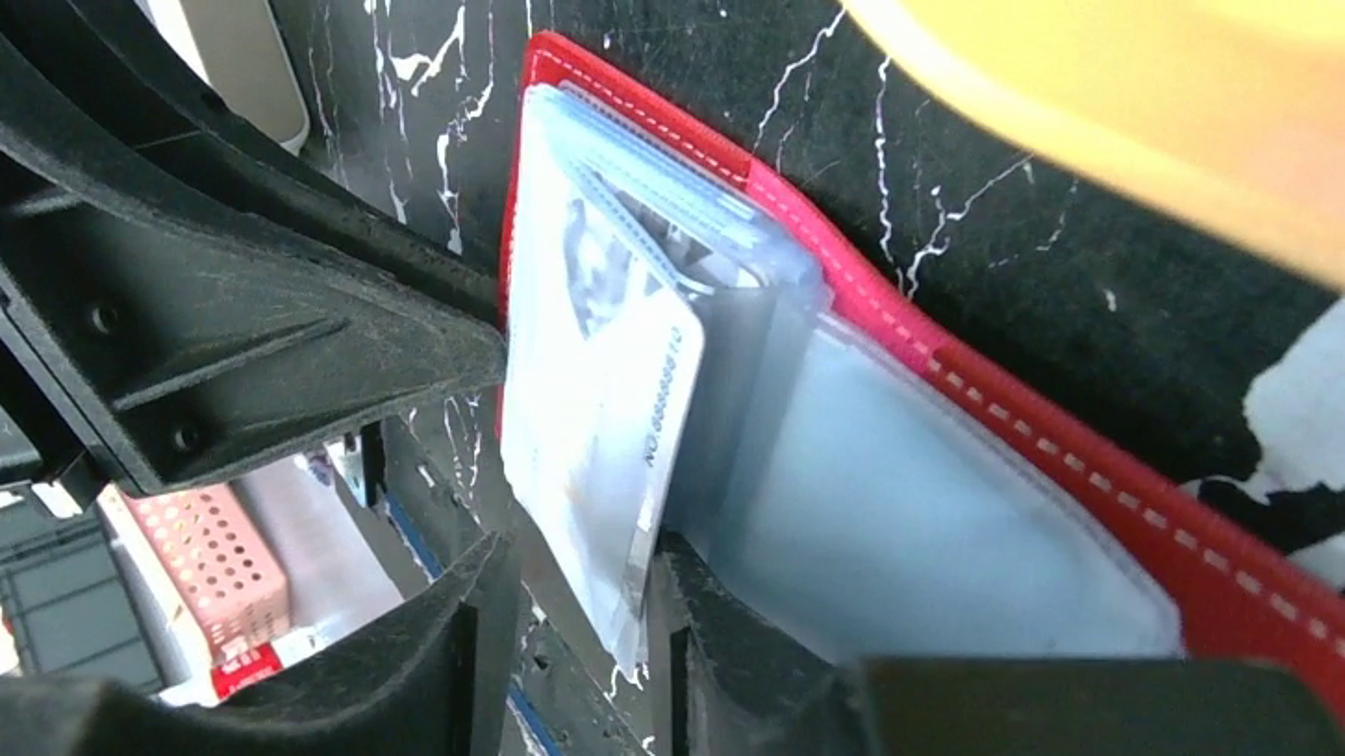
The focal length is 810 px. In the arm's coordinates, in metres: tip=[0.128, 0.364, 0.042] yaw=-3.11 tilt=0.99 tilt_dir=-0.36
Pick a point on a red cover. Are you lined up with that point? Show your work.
Red cover: pixel (1258, 612)
Spot straight below the gripper: (596, 539)
Gap right in the image ~ 0.089 m
Gap up in the image ~ 0.037 m, ignoring height (the point only appears below the landing spot because of the viewpoint)
Image right, in the arm's axes = (cos(yaw), sin(yaw)) = (cos(-3.11), sin(-3.11)) = (-1.000, -0.032)
Image up, in the arm's axes = (-sin(yaw), cos(yaw)) = (0.032, -1.000)
Move = gap right * image right + gap up * image up = 0.089 * (-1.000, -0.032) + 0.037 * (0.032, -1.000) = (-0.088, -0.040) m
New position = tip + move = (0.128, 0.364) + (-0.088, -0.040) = (0.040, 0.324) m
Distance to move = sqrt((-0.088)**2 + (-0.040)**2) = 0.097 m
Lined up (within 0.02 m)? 0.097 >= 0.02, so no
